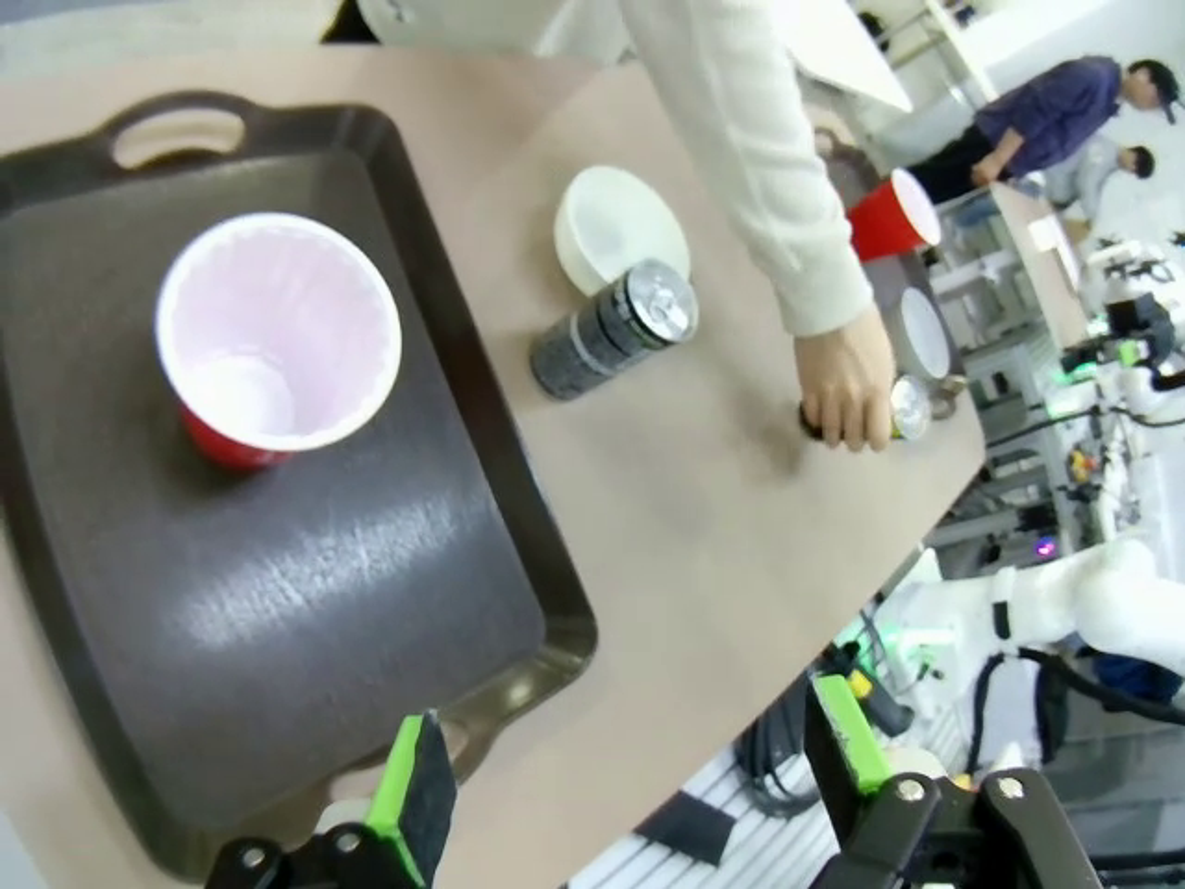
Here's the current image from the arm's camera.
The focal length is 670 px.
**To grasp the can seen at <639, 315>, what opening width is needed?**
Roughly 1.9 inches

